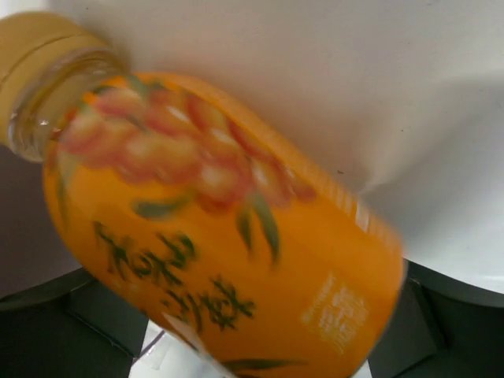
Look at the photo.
**Question:** gap between jaw tips and the bottle? Round it.
**Answer:** 9 cm

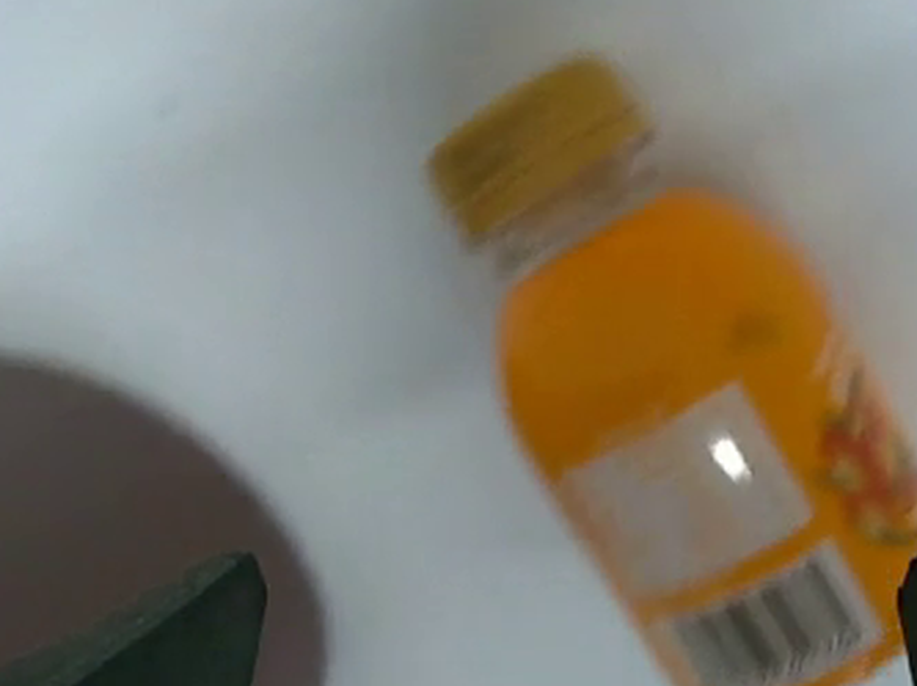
**Question:** gap between jaw tips and the bottle? Round it.
**Answer:** 4 cm

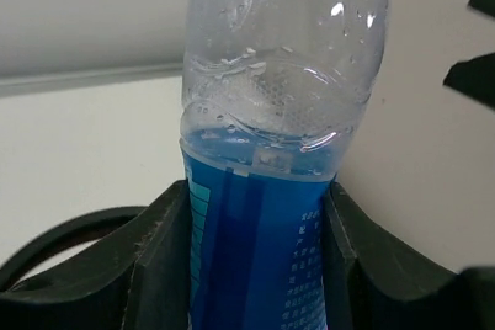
**Question:** gap between jaw tips and the bottle? Round it.
**Answer:** 3 cm

